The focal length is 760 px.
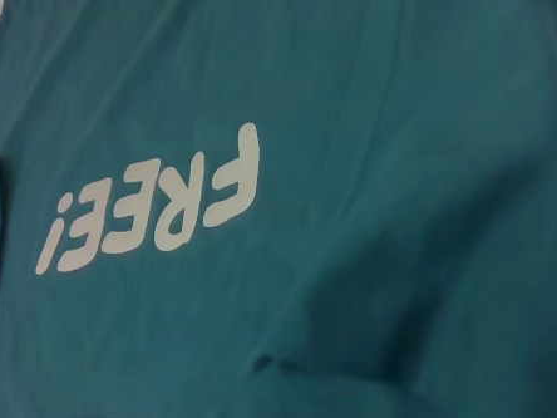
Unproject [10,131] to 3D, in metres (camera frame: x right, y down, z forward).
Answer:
(-0.187, -0.054, 0.554)

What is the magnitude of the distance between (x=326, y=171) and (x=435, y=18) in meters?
0.07

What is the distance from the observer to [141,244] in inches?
15.32

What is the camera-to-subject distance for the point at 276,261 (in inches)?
12.35

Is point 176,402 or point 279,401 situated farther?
point 176,402

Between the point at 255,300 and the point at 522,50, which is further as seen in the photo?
the point at 255,300

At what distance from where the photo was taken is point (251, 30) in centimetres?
39.8

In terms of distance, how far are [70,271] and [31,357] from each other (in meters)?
0.05

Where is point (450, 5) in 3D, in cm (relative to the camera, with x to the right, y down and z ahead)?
(6.6, -7.8, 29.4)

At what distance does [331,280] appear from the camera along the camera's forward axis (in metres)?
0.25

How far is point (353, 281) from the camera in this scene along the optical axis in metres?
0.25

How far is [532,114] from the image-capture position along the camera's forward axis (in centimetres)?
23.9

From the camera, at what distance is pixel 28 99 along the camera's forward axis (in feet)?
1.82

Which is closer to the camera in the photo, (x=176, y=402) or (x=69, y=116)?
(x=176, y=402)

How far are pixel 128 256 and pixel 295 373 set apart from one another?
0.15 meters

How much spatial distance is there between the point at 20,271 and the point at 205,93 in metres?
0.16

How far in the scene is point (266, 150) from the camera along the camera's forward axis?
1.143 feet

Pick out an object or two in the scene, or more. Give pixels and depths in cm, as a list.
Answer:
- shirt [356, 315]: 24.8 cm
